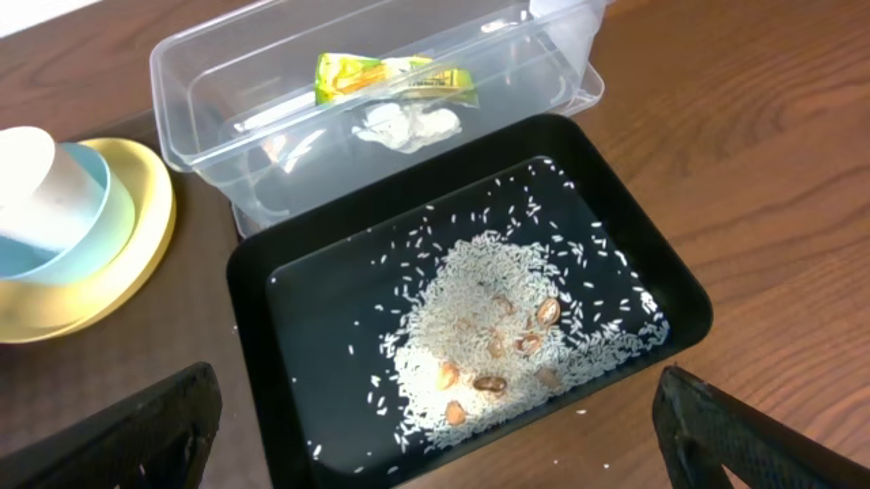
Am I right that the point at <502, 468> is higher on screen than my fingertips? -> No.
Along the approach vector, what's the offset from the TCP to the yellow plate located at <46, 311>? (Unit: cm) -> 21.1 cm along the approach axis.
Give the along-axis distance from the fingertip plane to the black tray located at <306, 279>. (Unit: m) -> Approximately 0.216 m.
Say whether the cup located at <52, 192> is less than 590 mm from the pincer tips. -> yes
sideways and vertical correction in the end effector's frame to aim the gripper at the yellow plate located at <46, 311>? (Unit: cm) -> It's 29.8 cm to the left and 11.8 cm down in the gripper's frame.
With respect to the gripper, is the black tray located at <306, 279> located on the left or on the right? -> I'm going with left.
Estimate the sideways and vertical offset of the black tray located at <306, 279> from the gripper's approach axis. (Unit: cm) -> The sideways and vertical offset from the gripper's axis to the black tray located at <306, 279> is 9.4 cm to the left and 9.0 cm down.
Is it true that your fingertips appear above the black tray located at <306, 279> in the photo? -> No.
